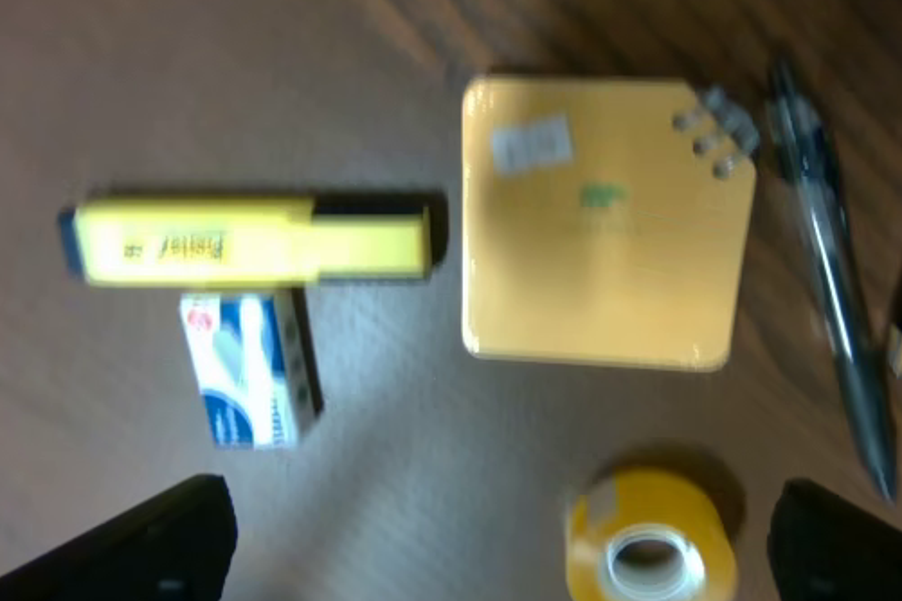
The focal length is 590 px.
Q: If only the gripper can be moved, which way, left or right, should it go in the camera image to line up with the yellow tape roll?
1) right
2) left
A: 1)
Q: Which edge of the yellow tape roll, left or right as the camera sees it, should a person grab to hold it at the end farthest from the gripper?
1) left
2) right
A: 2)
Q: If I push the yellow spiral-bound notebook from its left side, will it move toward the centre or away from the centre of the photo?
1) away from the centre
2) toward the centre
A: 1)
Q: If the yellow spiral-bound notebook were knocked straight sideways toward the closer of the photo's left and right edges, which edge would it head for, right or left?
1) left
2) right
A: 2)
